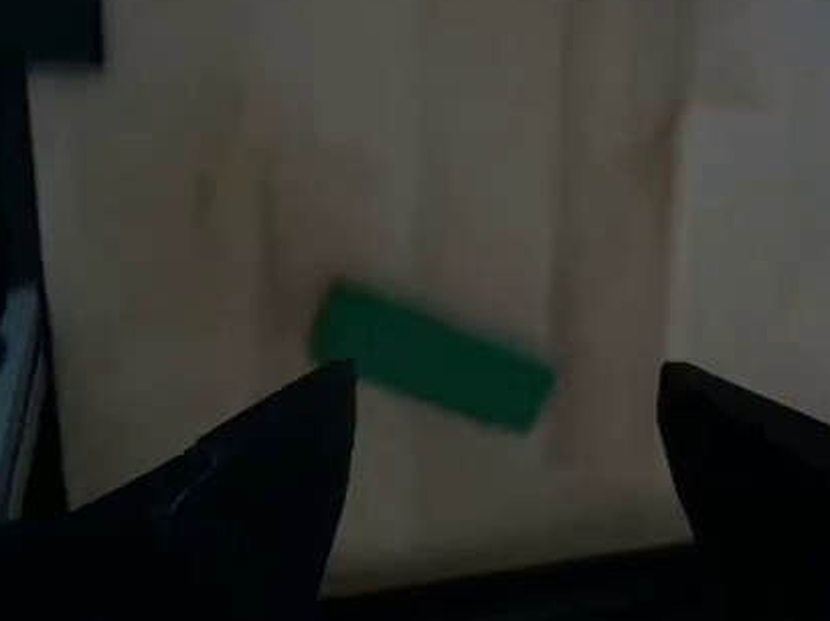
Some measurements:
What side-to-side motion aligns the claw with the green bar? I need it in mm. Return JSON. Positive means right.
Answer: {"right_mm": -16}
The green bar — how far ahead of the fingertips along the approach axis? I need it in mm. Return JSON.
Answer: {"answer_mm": 88}
